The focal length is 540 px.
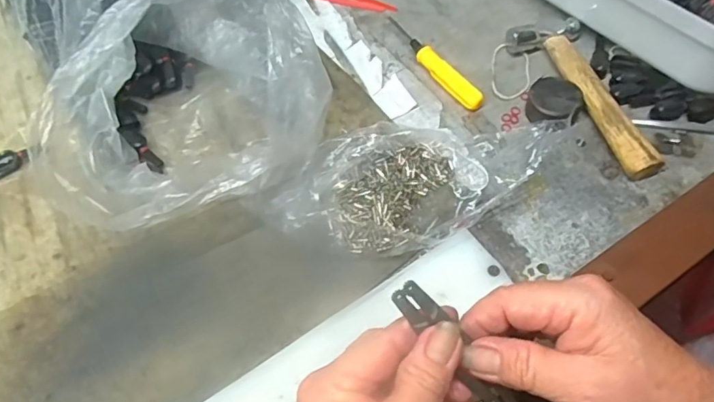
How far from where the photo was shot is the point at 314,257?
1.158 ft

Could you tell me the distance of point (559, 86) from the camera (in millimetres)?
399

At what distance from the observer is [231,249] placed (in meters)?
0.369

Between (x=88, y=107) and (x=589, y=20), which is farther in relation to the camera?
(x=589, y=20)

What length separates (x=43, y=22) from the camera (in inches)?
16.38

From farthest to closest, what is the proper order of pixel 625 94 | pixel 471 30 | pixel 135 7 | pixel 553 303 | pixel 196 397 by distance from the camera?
pixel 471 30, pixel 625 94, pixel 135 7, pixel 196 397, pixel 553 303

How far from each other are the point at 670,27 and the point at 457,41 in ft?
0.533

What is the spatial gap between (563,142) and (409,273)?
16.1cm

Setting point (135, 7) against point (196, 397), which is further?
point (135, 7)

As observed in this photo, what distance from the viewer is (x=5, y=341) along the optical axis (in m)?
0.347

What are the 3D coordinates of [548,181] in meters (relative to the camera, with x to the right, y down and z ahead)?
(0.136, -0.014, 0.381)

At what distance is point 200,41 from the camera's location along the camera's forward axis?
16.91 inches

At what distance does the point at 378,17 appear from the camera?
0.479m

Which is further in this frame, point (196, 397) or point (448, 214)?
point (448, 214)

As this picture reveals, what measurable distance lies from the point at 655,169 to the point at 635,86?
77mm

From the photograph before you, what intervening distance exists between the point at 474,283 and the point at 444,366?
0.110 meters

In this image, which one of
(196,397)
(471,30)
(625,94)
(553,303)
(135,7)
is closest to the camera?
(553,303)

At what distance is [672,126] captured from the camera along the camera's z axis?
397 mm

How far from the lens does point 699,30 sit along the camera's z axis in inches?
14.28

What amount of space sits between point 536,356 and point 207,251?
228 millimetres

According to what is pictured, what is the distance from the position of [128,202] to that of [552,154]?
0.301 metres

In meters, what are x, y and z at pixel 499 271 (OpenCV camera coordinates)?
(0.091, 0.045, 0.342)

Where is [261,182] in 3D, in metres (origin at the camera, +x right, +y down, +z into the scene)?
(-0.067, -0.013, 0.379)
